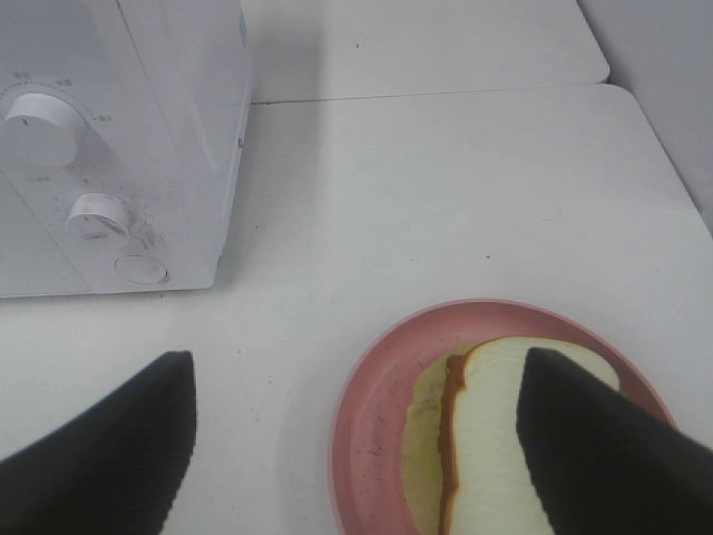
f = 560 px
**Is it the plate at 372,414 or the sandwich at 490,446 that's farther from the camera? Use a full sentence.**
Comparing the plate at 372,414 with the sandwich at 490,446, the object at greater depth is the plate.

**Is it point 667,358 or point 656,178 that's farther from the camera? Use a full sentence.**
Comparing point 667,358 with point 656,178, the object at greater depth is point 656,178.

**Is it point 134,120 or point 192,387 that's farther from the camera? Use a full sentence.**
Comparing point 134,120 with point 192,387, the object at greater depth is point 134,120.

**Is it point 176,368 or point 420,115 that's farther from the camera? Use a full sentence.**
Comparing point 176,368 with point 420,115, the object at greater depth is point 420,115.

